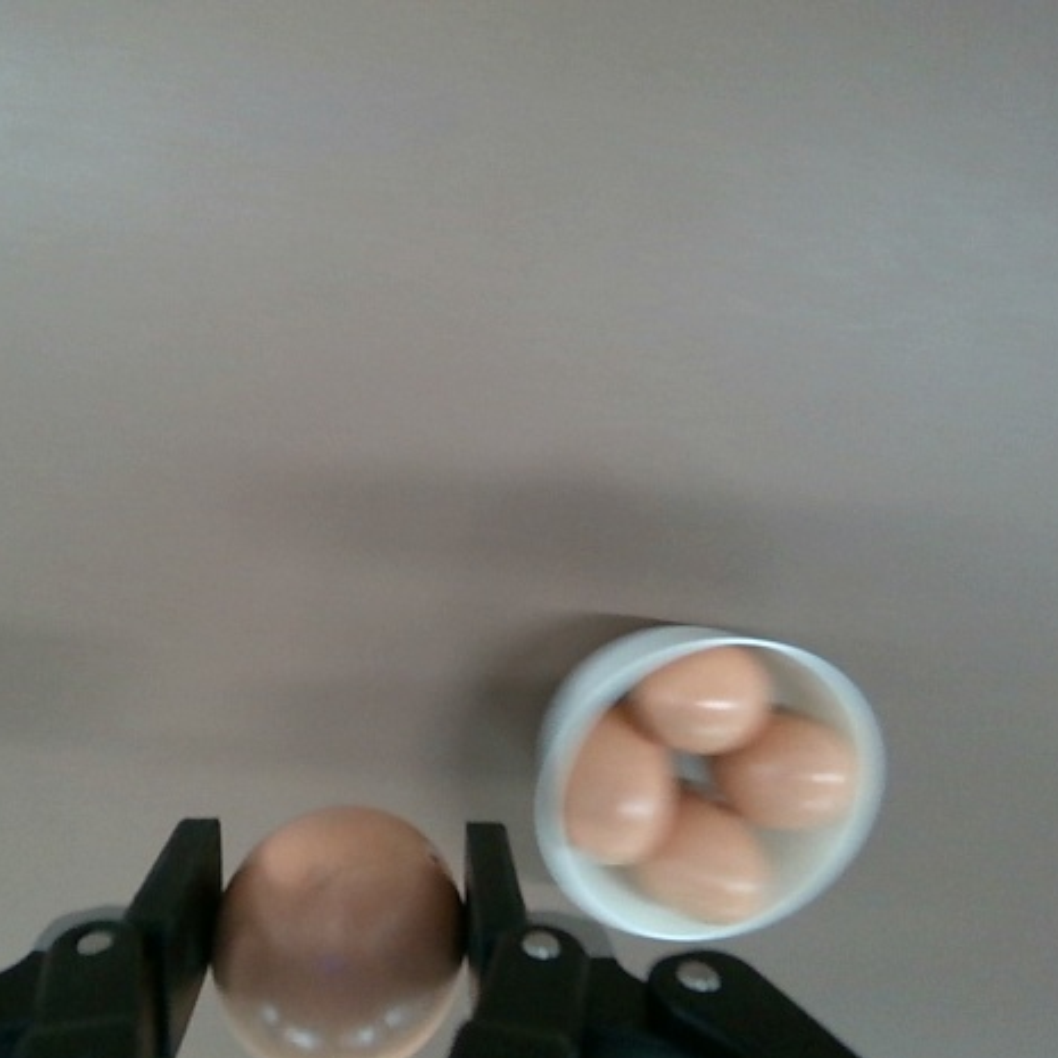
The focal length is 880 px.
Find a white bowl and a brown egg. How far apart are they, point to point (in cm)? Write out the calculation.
White bowl: pixel (811, 858), depth ≈ 32.6 cm
Brown egg: pixel (795, 779), depth ≈ 30.8 cm
Gap in the image plane ≈ 3.7 cm
Depth gap = 32.6 - 30.8 = 1.8 cm
Distance = sqrt(gap in the image plane^2 + depth gap^2) = sqrt(3.7^2 + 1.8^2) = 4.1 cm
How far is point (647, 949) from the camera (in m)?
0.373
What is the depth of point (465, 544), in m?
0.320
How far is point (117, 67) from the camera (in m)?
0.269
